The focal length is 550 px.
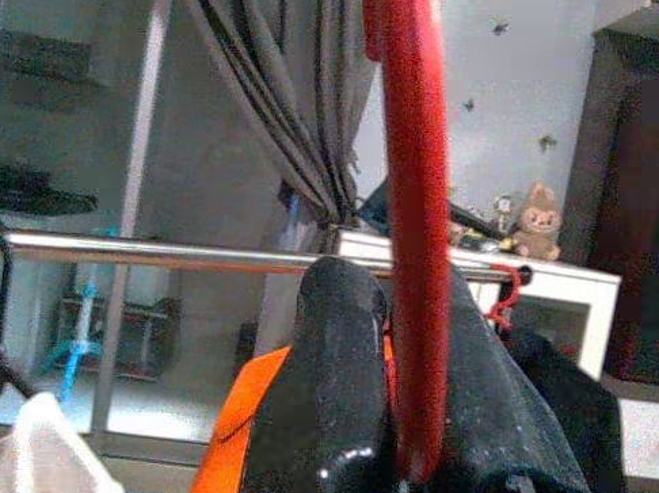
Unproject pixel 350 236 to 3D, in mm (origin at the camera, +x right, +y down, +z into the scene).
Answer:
(45, -21, 1216)

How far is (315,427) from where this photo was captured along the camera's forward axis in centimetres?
6.0

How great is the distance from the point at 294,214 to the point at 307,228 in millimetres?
48

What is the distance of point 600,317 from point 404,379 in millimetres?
1283

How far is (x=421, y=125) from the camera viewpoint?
5.4cm

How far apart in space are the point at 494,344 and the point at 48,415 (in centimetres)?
36.6

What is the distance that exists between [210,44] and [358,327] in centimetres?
132.5

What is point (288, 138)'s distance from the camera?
51.55 inches

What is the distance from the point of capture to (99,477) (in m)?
0.344

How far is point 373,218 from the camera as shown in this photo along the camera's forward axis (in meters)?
1.284

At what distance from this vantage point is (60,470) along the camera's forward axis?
13.41 inches

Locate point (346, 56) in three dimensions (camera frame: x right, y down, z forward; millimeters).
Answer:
(37, -433, 1236)

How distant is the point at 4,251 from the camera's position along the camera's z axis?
0.394 metres

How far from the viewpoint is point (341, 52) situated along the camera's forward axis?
4.102ft
